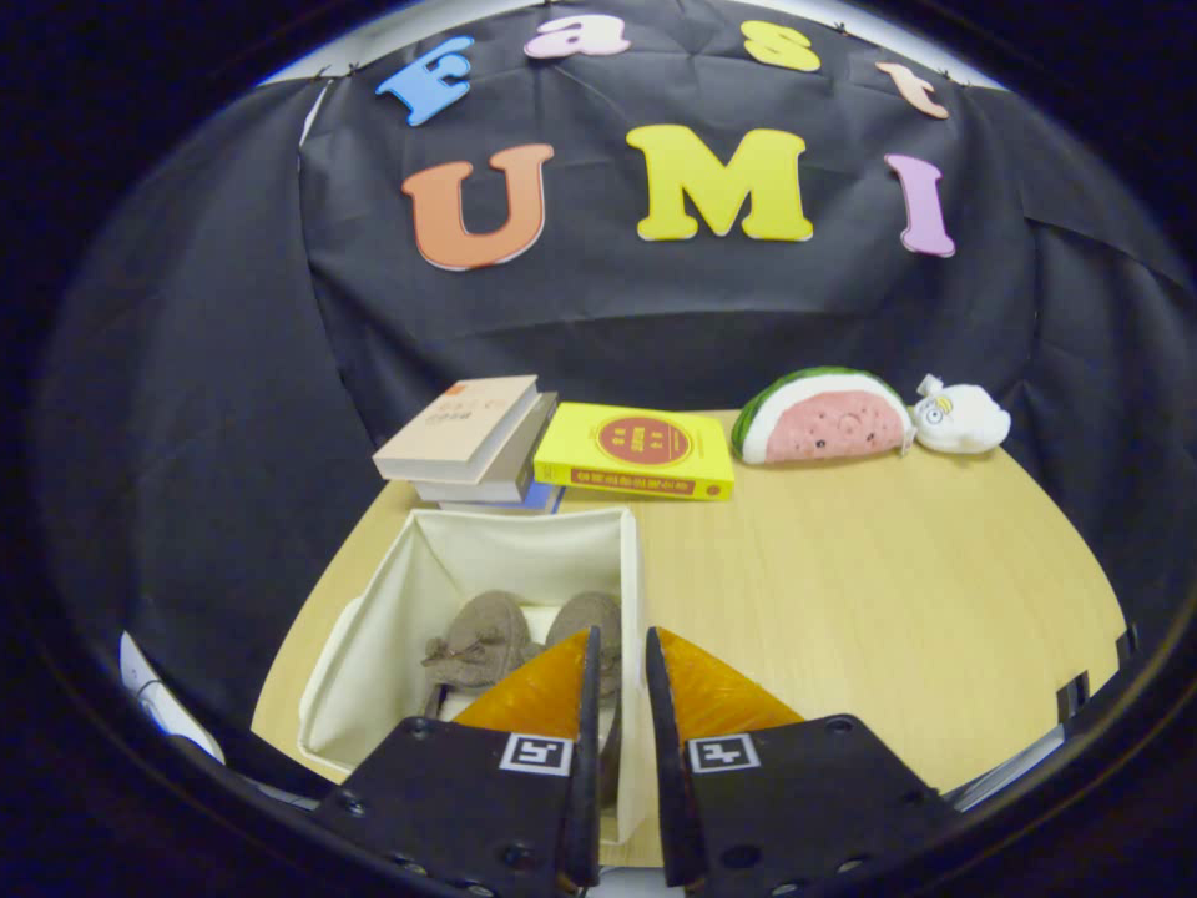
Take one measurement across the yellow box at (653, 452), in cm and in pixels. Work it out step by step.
True size ≈ 25.8 cm
Opposite edges: (542, 441), (730, 460)
Size in pixels = √((730 − 542)² + (460 − 441)²) = 189 px
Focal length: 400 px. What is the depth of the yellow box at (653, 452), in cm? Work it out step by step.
Depth = focal length × true size / size in pixels = 400 × 25.8 / 189 = 54.6 cm
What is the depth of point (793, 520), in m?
0.478
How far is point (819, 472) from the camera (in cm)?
56.9
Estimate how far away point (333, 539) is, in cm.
73.0
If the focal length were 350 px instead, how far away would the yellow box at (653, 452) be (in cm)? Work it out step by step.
Depth = focal length × true size / size in pixels = 350 × 25.8 / 189 = 47.8 cm
